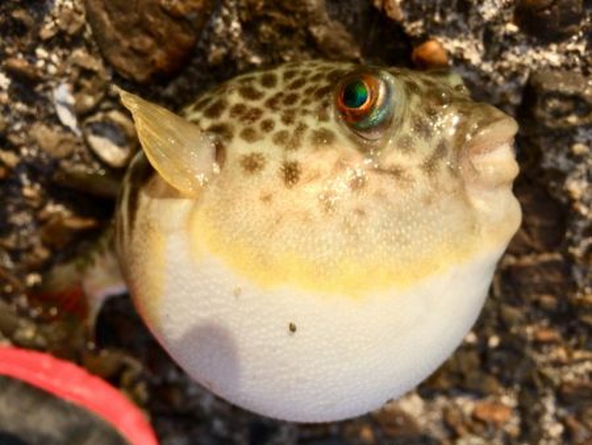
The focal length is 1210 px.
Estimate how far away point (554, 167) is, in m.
0.281
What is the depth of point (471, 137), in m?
0.237
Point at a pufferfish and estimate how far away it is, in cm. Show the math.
Position in the image: (317, 231)
Edges: (128, 286), (515, 171)
Apparent size = sqrt((515 - 128)^2 + (286 - 171)^2) = 404 px
Physical size ≈ 7.9 cm
Depth = focal length * physical size / apparent size = 1210 * 7.9 / 404 = 23.7 cm
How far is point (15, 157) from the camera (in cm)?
29.7
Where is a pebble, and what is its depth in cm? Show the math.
Position in the image: (111, 137)
Edges: (96, 115), (126, 163)
Apparent size = sqrt((126 - 96)^2 + (163 - 115)^2) = 57 px
Physical size ≈ 1.4 cm
Depth = focal length * physical size / apparent size = 1210 * 1.4 / 57 = 29.7 cm
